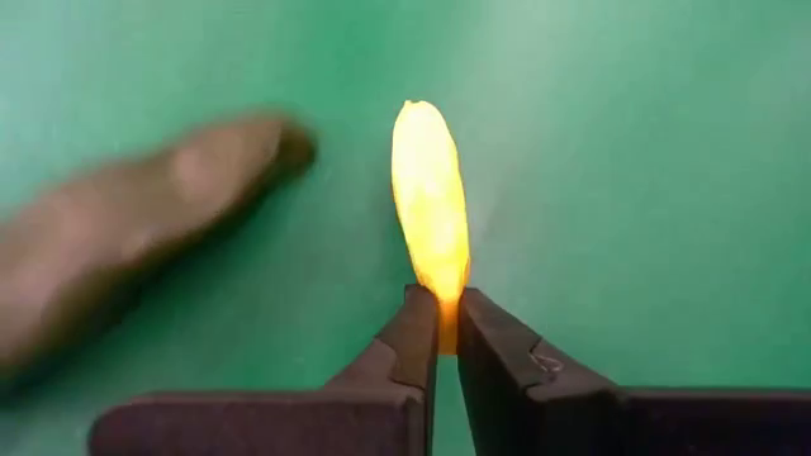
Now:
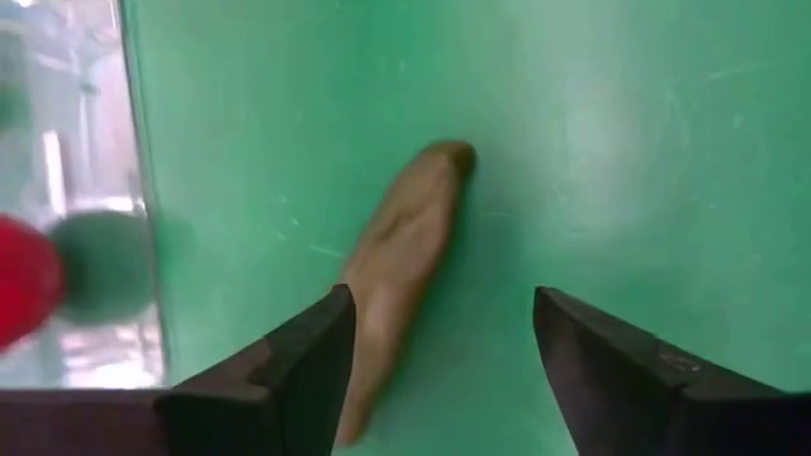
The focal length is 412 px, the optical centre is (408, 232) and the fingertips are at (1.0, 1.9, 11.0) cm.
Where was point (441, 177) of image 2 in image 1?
[262, 151]
